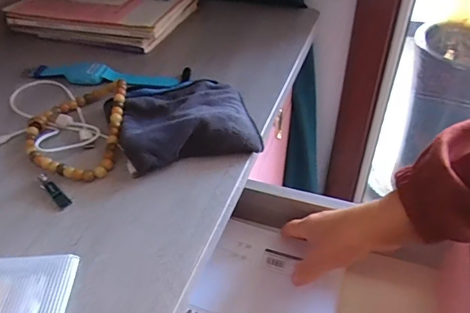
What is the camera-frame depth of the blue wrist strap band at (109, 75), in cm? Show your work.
Opposite edges: (27, 73), (181, 78)
Real span across the line of sight ~ 21.4 cm
Apparent span = sqrt((181 - 27)**2 + (78 - 73)**2) = 154 px
Focal length ~ 410 px
Distance from the camera = focal length * real span / apparent span = 410 * 21.4 / 154 = 57.0 cm
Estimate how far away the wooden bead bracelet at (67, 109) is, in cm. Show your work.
Opposite edges: (90, 91), (90, 182)
Real span across the line of sight ~ 10.4 cm
Apparent span = 182 - 91 = 91 px
Distance from the camera = focal length * real span / apparent span = 410 * 10.4 / 91 = 46.9 cm
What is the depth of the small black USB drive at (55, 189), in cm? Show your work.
Opposite edges: (40, 174), (67, 207)
Real span across the line of sight ~ 4.2 cm
Apparent span = sqrt((67 - 40)**2 + (207 - 174)**2) = 43 px
Distance from the camera = focal length * real span / apparent span = 410 * 4.2 / 43 = 40.0 cm
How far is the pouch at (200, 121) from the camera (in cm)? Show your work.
Opposite edges: (119, 141), (250, 116)
Real span across the line of sight ~ 15.3 cm
Apparent span = sqrt((250 - 119)**2 + (141 - 116)**2) = 133 px
Distance from the camera = focal length * real span / apparent span = 410 * 15.3 / 133 = 47.2 cm
